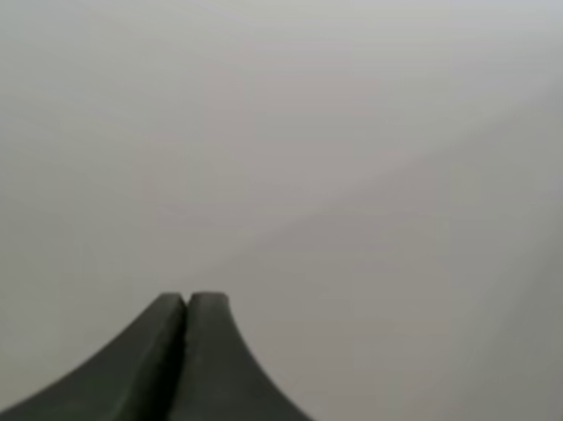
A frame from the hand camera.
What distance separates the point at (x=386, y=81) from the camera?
Approximately 48.2 cm.
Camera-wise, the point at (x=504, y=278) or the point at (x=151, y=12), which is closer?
The point at (x=151, y=12).
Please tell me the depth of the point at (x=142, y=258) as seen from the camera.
Approximately 48.9 cm.
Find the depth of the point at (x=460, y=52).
Approximately 48.5 cm.
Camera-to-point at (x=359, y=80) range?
Approximately 47.8 cm.
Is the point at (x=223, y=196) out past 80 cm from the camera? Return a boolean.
False
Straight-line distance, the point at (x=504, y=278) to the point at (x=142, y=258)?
Approximately 31.6 cm.
